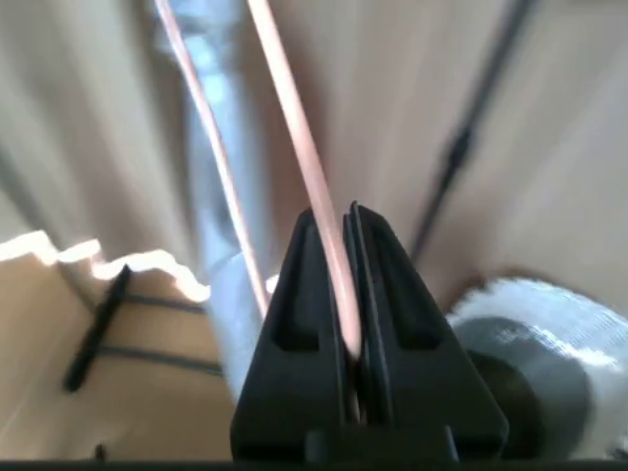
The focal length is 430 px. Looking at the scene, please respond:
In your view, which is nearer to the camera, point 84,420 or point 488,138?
point 488,138

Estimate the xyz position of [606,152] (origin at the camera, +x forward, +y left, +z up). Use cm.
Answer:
(74.6, -51.8, 14.7)

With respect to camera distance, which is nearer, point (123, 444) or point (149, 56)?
point (149, 56)

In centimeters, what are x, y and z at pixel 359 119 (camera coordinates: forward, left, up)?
(75.3, -8.1, 20.5)

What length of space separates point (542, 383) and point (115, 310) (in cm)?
111.9

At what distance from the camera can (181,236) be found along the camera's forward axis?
1.028 m

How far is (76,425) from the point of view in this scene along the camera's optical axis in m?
1.033

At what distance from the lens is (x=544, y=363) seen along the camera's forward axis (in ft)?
3.106

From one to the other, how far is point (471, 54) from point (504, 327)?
64.6 cm

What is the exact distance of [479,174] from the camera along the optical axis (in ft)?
2.668

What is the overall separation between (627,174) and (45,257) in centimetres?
150.8

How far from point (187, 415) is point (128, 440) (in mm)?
147

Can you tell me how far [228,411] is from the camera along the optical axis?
107.4 cm

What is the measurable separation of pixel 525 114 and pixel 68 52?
0.804 meters

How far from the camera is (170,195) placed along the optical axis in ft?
2.961

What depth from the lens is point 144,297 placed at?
123.0 cm

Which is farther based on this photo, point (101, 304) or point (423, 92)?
point (101, 304)

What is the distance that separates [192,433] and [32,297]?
0.632m

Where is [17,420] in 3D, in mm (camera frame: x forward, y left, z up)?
(1033, 739, -462)

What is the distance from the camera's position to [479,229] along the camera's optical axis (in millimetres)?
945

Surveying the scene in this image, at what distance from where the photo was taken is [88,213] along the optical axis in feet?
3.621
